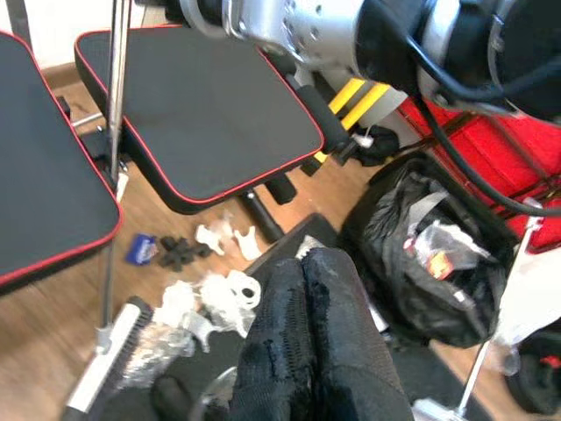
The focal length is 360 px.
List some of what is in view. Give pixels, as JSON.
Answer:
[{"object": "black rubbish bag", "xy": [429, 264]}]

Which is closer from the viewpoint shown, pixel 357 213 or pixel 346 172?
pixel 357 213

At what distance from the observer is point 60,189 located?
36.2 centimetres

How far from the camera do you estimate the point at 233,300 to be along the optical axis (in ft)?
2.806

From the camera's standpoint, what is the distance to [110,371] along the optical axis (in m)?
0.693

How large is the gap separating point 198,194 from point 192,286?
448 mm

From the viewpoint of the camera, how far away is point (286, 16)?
24.6 centimetres

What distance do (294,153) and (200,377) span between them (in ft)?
1.775

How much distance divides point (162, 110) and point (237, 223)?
53.3 centimetres

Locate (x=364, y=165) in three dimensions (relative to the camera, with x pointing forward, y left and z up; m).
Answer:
(1.395, -0.315, 0.175)

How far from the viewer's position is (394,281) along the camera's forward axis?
0.923 meters

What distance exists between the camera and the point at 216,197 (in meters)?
0.460

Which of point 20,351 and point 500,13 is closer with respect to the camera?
point 500,13

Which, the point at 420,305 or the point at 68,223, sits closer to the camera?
the point at 68,223

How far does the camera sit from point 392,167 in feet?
3.800

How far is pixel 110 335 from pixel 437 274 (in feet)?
2.988

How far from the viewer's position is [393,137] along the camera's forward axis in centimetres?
139.2

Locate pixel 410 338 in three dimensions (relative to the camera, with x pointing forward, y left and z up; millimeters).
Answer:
(1029, -370, -377)
